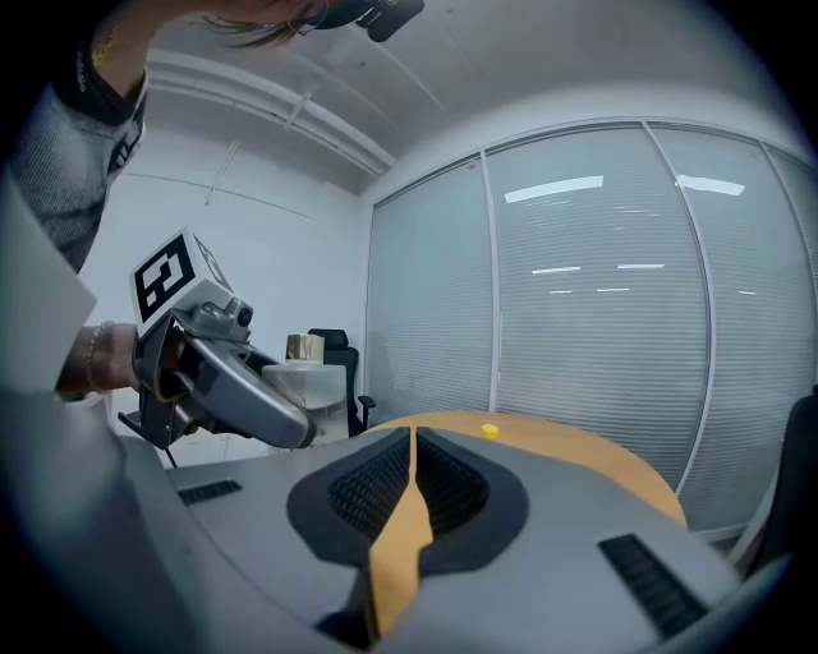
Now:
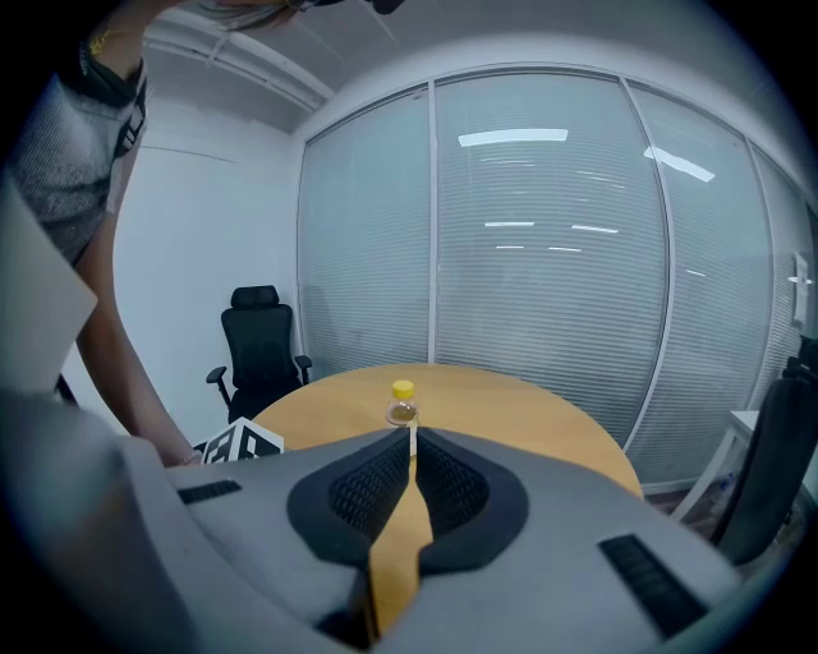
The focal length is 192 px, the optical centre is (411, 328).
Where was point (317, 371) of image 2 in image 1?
[376, 410]
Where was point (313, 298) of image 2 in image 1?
[377, 342]
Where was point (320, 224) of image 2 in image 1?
[387, 279]
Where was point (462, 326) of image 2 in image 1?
[521, 374]
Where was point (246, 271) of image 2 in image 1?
[321, 315]
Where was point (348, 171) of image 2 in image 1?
[411, 234]
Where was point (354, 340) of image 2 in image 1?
[417, 384]
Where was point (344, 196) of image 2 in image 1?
[409, 255]
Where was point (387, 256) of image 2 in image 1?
[451, 310]
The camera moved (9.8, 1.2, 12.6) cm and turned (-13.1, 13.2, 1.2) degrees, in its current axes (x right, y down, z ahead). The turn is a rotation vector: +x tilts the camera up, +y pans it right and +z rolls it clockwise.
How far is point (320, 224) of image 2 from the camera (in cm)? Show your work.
Match in image 1: (387, 279)
Lens distortion: too large to triangulate
Depth by eye ~ 113.6 cm
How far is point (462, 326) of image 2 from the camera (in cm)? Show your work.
Match in image 1: (521, 374)
Lens distortion: too large to triangulate
Depth by eye ~ 88.0 cm
